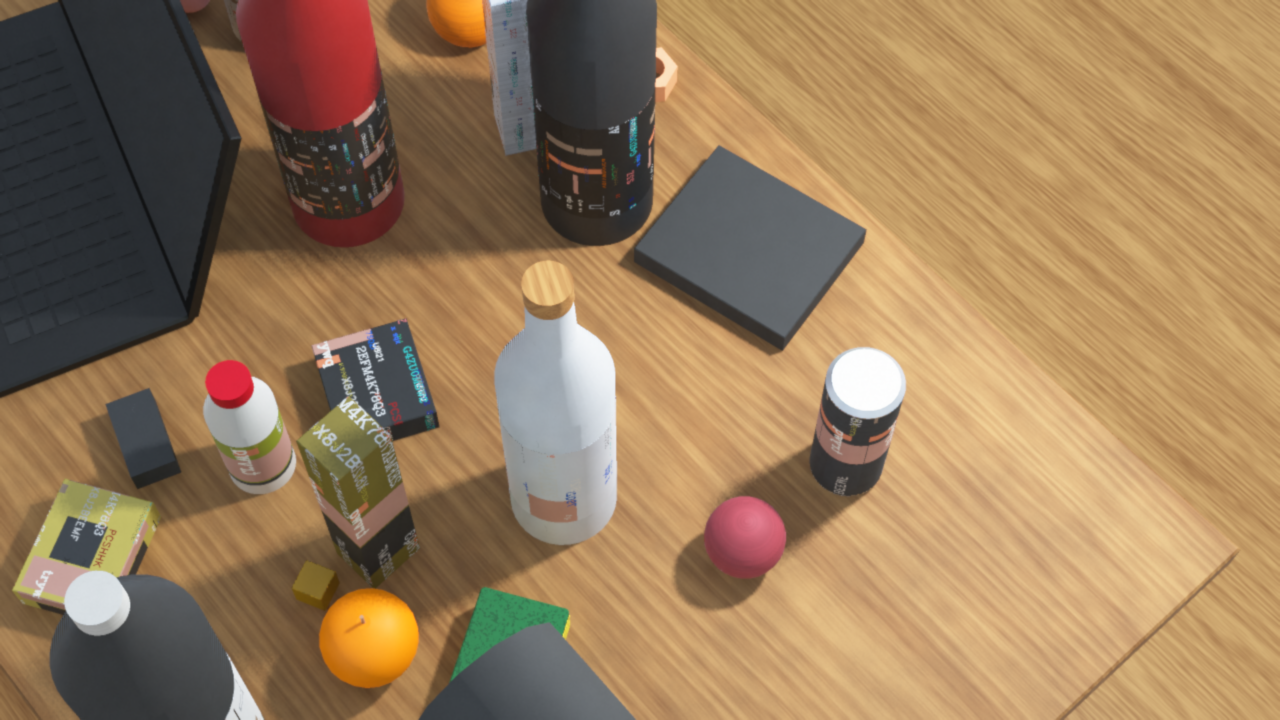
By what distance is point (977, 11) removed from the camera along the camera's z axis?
2.580m

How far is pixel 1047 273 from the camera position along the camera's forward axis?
238.3cm

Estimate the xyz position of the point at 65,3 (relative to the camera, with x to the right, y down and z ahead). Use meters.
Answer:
(-0.465, -0.289, 1.516)

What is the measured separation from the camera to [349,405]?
1168mm

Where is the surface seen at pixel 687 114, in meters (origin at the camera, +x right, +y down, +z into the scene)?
(0.038, -0.196, 1.499)

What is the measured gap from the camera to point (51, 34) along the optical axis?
1518mm

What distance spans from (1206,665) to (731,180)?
1.027 metres

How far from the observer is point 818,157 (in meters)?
2.465

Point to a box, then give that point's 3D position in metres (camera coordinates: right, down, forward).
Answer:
[750, 247], at (0.084, -0.085, 1.416)

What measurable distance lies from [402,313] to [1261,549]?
48.71 inches

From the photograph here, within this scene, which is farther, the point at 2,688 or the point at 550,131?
the point at 2,688

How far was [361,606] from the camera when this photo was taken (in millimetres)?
1239

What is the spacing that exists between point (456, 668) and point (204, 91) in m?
0.425

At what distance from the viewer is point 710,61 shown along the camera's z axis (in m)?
2.538

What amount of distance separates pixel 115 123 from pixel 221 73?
10.1 centimetres

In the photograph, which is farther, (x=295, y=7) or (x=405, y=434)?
(x=405, y=434)

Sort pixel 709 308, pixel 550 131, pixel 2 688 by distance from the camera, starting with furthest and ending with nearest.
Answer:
pixel 2 688, pixel 709 308, pixel 550 131

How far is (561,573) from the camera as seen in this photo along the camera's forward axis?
4.310ft
